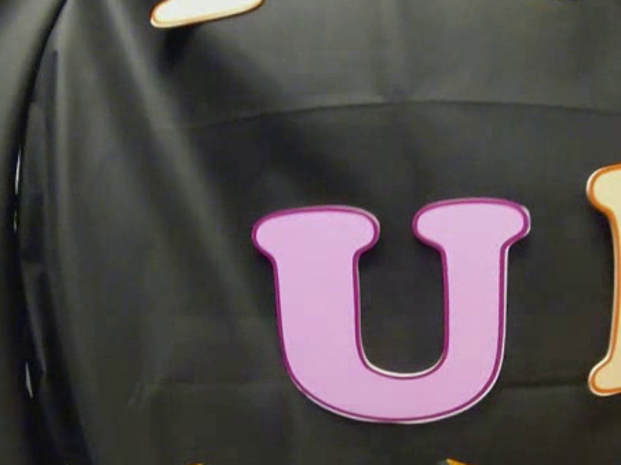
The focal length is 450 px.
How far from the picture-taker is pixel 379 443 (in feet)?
1.496

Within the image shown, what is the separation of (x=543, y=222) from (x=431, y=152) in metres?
0.152

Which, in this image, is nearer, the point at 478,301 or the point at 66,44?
the point at 478,301

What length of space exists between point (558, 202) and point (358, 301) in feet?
0.854

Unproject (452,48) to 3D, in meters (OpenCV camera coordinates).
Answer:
(0.168, -0.256, 0.472)

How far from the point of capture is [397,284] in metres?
0.473

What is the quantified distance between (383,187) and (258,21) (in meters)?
0.313

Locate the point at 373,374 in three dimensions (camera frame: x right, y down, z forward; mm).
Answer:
(71, 181, 467)

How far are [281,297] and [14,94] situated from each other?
455 mm

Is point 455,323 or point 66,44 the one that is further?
point 66,44

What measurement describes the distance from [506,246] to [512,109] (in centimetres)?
18.1

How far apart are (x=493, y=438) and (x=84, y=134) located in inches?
25.93

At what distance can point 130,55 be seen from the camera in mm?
549

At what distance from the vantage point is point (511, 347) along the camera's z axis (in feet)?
1.427

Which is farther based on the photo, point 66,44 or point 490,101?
point 66,44

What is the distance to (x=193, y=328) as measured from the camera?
49.4 cm

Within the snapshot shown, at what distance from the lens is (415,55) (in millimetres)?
481

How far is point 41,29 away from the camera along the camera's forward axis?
0.478 metres

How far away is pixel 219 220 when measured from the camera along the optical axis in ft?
1.692

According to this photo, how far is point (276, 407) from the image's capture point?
1.575 feet

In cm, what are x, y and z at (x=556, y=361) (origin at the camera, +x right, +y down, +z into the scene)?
(27.9, 16.1, 42.2)
